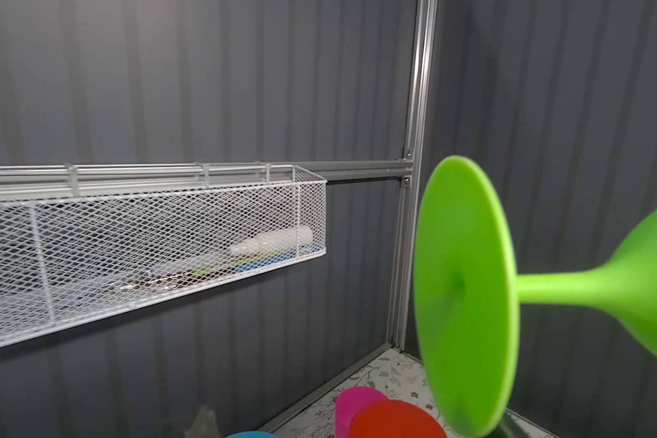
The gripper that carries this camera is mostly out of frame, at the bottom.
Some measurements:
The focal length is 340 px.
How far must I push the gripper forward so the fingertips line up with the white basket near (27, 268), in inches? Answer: 6.6
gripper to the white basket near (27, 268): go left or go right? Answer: left
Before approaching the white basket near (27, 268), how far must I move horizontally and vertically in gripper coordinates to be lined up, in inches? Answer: 9.9 to the left; 2.3 down
